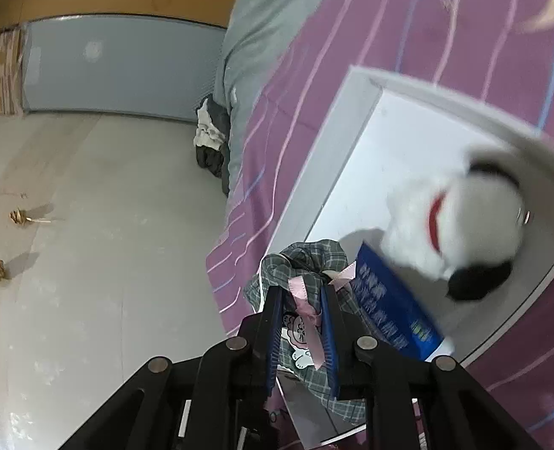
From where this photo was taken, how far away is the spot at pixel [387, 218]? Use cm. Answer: ~17.7 cm
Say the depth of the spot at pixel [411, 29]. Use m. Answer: ~0.139 m
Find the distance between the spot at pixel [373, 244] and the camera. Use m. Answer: ~0.186 m
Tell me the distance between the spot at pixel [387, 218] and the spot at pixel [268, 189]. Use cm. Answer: ~16.6 cm
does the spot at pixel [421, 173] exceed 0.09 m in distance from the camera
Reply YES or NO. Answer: YES
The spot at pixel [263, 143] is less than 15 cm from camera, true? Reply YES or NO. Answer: NO
